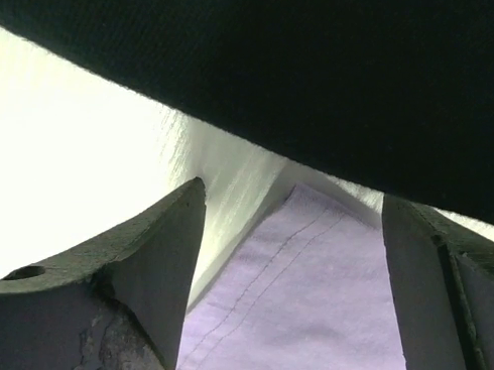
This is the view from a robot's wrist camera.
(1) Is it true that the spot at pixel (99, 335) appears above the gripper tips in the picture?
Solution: No.
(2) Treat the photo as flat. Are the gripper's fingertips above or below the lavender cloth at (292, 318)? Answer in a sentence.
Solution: In the photo, the gripper's fingertips are above the lavender cloth at (292, 318).
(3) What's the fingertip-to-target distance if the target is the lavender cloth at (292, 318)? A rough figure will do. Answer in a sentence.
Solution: The Euclidean distance from the gripper fingertips to the lavender cloth at (292, 318) is 6 cm.
